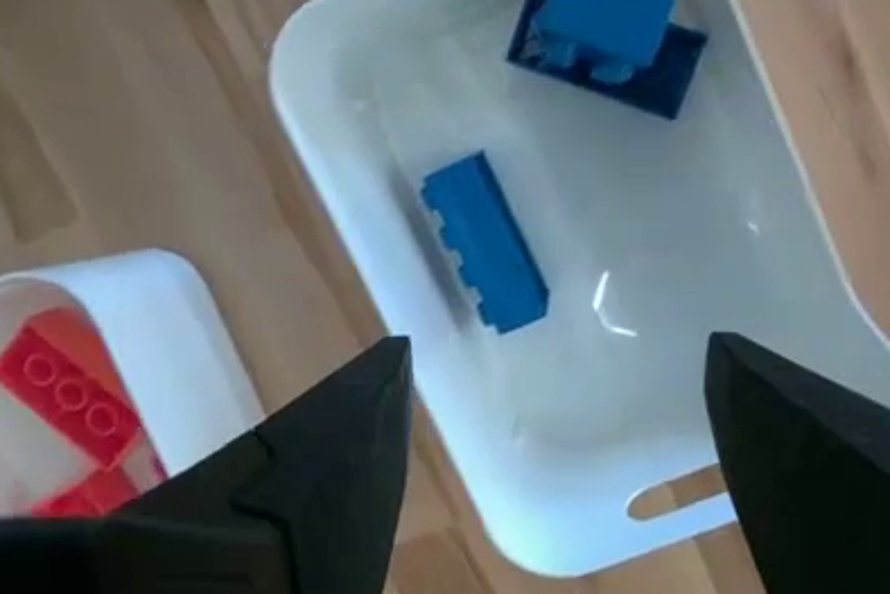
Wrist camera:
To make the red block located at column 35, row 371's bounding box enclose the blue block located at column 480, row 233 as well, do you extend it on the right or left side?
Right.
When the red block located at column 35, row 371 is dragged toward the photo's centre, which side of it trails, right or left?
Left.
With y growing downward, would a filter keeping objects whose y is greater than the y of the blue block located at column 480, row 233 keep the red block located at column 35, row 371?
Yes.
